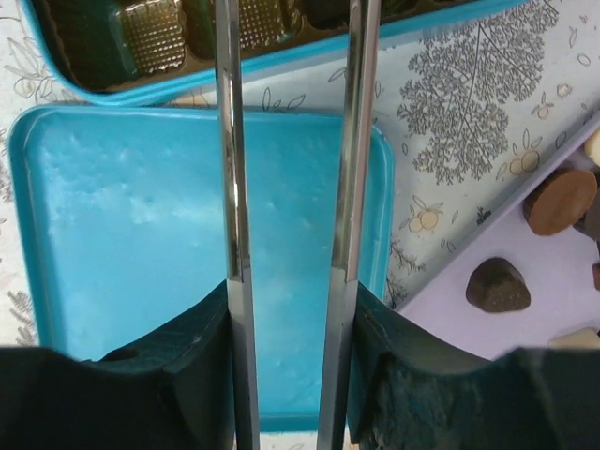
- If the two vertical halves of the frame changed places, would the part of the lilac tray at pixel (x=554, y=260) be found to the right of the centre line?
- No
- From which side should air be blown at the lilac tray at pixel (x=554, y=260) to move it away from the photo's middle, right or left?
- Left
